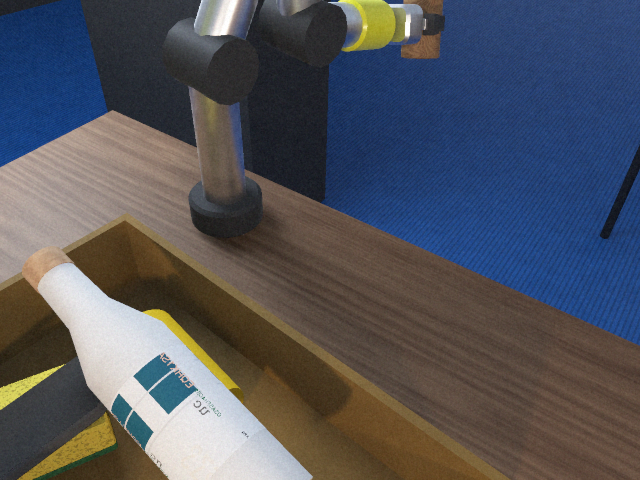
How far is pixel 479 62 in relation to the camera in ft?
9.622

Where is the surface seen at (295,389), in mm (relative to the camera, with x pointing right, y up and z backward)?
(-20, -122, -483)

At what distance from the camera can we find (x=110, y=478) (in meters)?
0.434

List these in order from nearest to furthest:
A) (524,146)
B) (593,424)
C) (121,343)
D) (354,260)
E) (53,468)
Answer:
(121,343), (53,468), (593,424), (354,260), (524,146)

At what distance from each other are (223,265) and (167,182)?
0.164 meters

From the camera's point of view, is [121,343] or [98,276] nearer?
[121,343]

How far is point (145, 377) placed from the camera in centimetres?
34.9

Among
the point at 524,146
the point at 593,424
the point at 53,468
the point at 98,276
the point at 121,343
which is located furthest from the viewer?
the point at 524,146

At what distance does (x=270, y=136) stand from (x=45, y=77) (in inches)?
64.06

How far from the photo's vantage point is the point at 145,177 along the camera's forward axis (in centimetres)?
71.8

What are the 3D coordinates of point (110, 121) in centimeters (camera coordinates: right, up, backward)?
(-28.7, 16.2, -81.4)

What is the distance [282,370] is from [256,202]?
213 millimetres

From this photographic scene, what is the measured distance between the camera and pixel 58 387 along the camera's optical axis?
415 mm

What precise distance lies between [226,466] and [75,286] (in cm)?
15.6

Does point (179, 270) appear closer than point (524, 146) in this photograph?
Yes

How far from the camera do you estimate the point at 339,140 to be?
7.791 feet

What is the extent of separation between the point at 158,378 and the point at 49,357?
0.216m

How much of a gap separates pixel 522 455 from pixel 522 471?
13 millimetres

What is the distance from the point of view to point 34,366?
50.6 cm

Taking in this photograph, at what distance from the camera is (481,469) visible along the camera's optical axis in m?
0.369

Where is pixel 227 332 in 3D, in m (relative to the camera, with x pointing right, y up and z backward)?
(-0.080, -0.080, -0.516)

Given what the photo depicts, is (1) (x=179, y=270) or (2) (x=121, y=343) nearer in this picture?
(2) (x=121, y=343)

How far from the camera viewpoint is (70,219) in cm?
65.7
